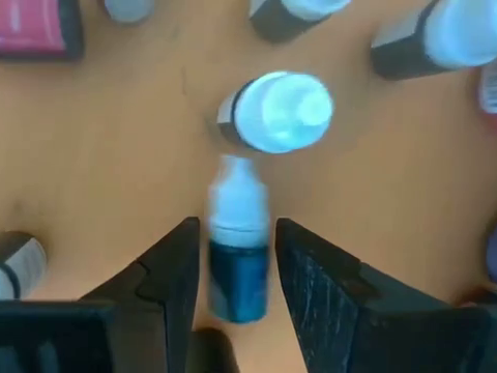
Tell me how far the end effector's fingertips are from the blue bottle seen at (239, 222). 0.6 inches
